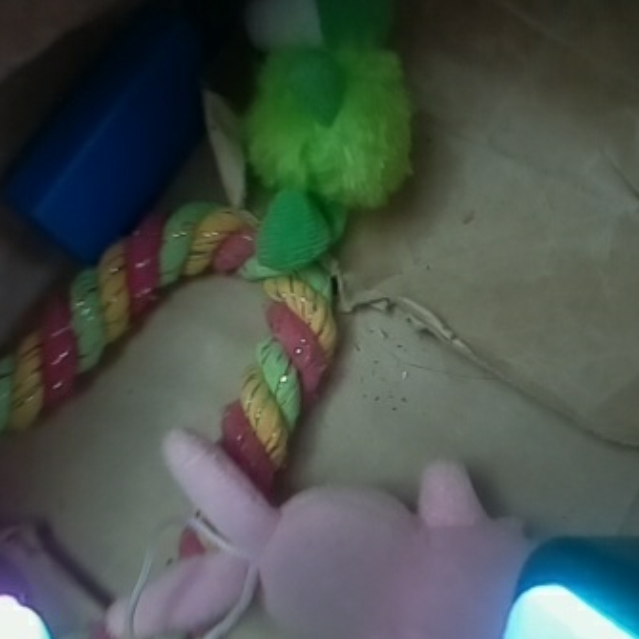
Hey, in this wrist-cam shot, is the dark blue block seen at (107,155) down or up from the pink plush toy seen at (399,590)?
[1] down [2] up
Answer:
2
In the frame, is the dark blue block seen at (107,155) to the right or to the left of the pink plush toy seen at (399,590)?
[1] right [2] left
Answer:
2
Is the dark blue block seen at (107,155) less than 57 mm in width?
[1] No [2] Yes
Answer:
2
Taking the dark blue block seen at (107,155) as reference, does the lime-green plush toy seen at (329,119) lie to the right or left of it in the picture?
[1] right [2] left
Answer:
1
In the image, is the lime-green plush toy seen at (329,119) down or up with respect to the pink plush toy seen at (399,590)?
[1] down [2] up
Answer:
2
